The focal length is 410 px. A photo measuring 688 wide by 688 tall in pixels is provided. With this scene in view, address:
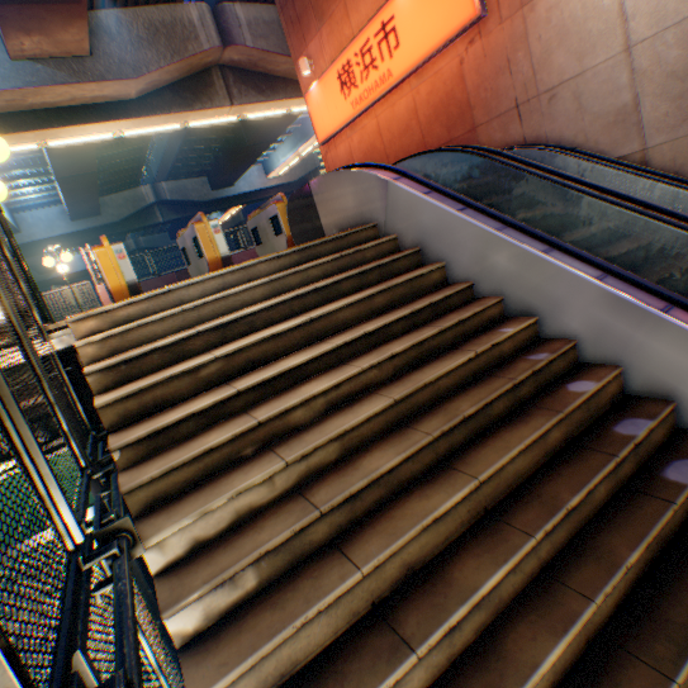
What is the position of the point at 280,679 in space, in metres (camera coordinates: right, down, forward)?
(-0.34, 1.76, 2.19)

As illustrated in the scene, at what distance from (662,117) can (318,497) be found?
7.58 metres

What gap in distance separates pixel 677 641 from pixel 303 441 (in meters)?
2.42

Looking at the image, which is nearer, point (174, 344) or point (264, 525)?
point (264, 525)

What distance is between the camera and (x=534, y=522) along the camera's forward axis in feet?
8.96

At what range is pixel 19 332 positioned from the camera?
9.87 feet

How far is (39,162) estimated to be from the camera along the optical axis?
2172 cm

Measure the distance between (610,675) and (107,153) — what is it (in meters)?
29.3

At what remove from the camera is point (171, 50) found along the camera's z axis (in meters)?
13.1

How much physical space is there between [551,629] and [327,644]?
4.07 feet

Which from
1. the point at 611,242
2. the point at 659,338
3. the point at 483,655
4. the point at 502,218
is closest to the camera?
the point at 483,655

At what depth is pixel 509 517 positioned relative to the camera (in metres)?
2.83

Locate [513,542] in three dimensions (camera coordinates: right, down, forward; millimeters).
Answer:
(1059, 1242, 2626)

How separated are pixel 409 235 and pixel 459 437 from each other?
9.75 ft

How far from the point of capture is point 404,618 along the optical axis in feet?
7.73

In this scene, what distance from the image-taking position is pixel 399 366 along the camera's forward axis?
12.7ft

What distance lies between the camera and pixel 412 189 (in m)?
5.13

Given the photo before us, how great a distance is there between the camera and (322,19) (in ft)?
36.7

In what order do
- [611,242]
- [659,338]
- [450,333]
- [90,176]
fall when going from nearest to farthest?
[659,338] < [450,333] < [611,242] < [90,176]

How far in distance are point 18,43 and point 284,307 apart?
1297 centimetres

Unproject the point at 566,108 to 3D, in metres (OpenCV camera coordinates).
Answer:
(3.96, -4.21, 7.20)

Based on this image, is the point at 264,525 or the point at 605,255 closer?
the point at 264,525

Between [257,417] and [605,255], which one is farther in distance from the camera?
[605,255]
